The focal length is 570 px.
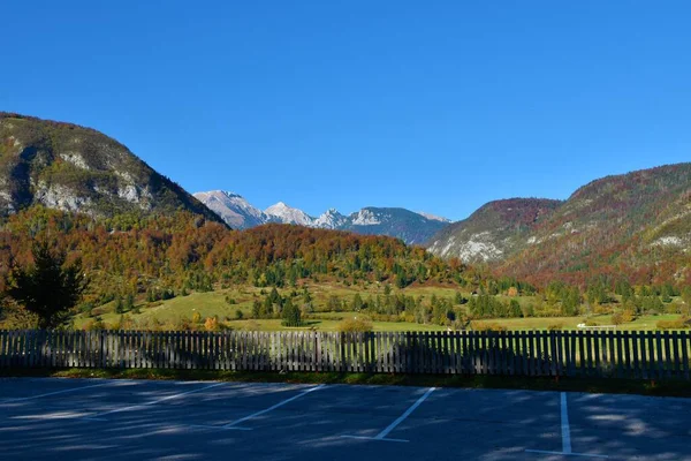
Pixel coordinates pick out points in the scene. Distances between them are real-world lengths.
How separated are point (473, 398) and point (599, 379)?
407 cm

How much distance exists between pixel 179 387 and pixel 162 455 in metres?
7.46

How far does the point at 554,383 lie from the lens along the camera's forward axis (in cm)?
1474

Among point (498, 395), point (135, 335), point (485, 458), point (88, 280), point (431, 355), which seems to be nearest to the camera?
point (485, 458)

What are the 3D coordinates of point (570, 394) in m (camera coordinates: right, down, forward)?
(5.29, 3.86, 13.41)

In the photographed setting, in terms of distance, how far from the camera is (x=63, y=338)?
20297 mm

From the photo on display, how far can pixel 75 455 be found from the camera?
853cm

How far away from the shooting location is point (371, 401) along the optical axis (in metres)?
13.1

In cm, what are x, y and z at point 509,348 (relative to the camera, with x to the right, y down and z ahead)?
(462, 333, 1608)

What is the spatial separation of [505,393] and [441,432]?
4.53 meters

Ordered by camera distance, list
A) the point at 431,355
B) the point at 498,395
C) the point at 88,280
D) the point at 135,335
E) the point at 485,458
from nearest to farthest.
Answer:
the point at 485,458, the point at 498,395, the point at 431,355, the point at 135,335, the point at 88,280

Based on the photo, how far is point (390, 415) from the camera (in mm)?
11422

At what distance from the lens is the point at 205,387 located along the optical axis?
1563cm

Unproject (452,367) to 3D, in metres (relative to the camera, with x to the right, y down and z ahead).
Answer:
(3.09, 3.96, 16.56)

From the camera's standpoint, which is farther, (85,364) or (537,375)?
(85,364)

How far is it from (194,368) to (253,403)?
22.9 feet

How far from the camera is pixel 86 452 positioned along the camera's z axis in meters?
8.74

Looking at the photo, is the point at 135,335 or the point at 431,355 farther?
the point at 135,335

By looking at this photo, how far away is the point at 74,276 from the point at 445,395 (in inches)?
798

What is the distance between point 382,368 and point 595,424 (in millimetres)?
7814

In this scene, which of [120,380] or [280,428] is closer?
[280,428]

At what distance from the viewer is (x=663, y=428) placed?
9.91m

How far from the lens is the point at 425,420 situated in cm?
1095
